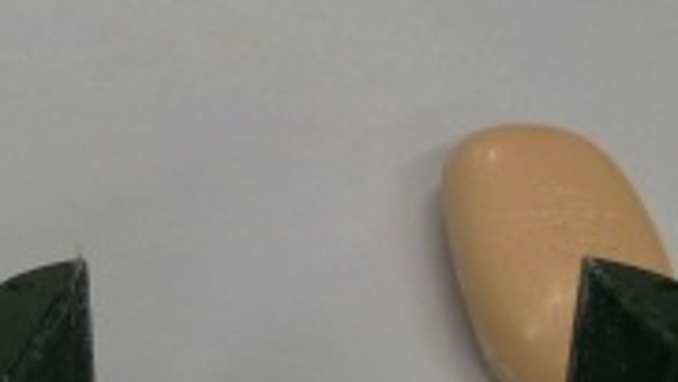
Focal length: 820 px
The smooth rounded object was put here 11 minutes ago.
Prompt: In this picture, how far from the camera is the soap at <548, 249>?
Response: Roughly 21.5 cm from the viewpoint.

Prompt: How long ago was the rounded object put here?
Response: It was put here 11 minutes ago.

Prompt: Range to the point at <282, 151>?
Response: Somewhere near 25.9 cm.

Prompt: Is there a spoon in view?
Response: No, there isn't.

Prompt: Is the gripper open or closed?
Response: The gripper is open.

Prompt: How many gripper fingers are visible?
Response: Two gripper fingers are visible.

